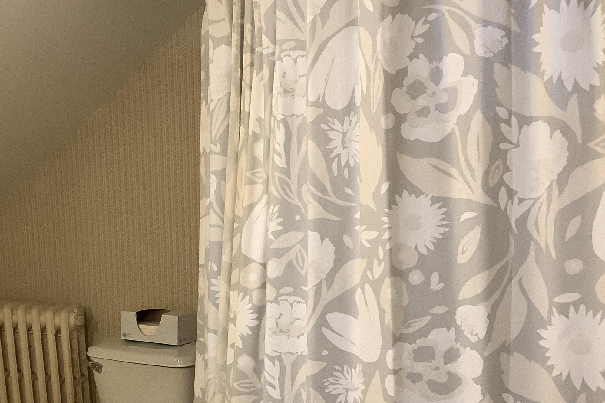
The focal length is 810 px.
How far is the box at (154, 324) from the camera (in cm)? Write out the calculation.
Endpoints: (121, 324), (196, 328)
Actual size ≈ 25.7 cm
Apparent size = sqrt((196 - 121)^2 + (328 - 324)^2) = 75 px
Depth = focal length * actual size / apparent size = 810 * 25.7 / 75 = 277.6 cm
